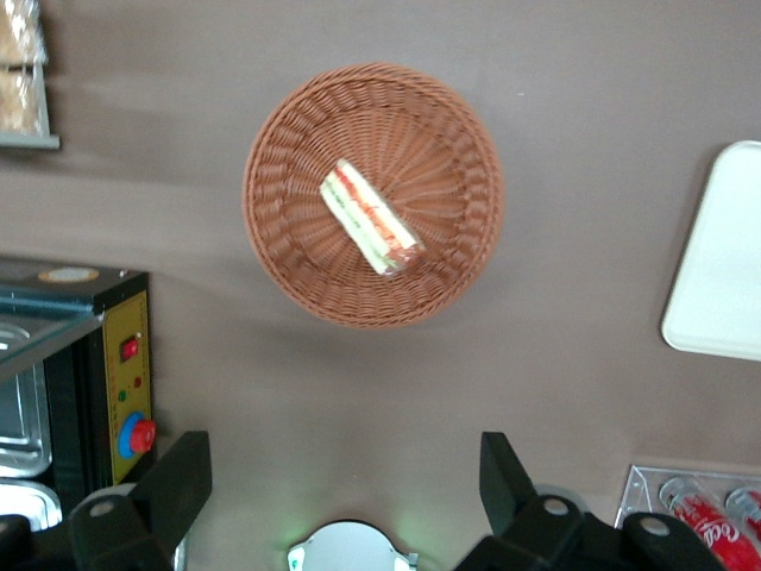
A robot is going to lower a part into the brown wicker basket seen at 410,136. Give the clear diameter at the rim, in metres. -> 0.275 m
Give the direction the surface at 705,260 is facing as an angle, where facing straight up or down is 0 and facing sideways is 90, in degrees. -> 1 deg
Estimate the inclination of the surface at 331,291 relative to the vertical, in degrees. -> 37 deg
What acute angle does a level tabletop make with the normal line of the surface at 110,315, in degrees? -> 2 deg
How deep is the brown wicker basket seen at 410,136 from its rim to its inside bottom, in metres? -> 0.042 m
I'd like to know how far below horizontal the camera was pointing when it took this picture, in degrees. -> 75 deg
